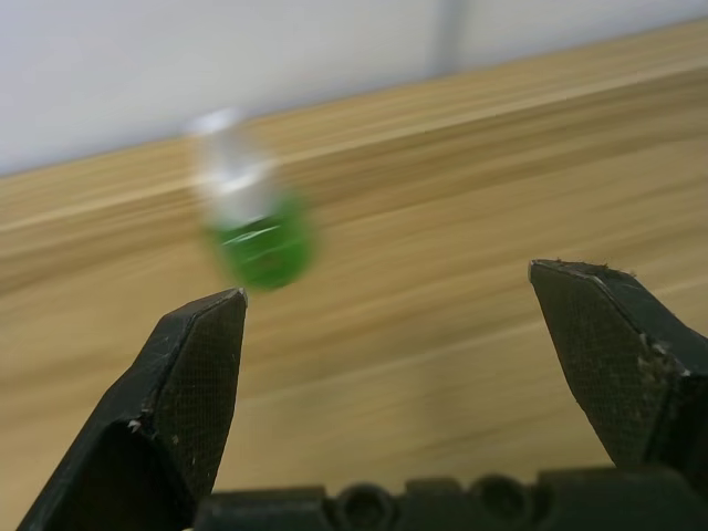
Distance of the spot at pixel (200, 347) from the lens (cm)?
Somewhere near 7.7 cm.
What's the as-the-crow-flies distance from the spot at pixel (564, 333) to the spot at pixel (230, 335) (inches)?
Just about 2.7 in.
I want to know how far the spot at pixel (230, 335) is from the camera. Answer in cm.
Around 9.3 cm.
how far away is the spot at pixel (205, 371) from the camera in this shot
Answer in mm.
Around 77 mm.
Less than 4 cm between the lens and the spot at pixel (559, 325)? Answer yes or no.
no
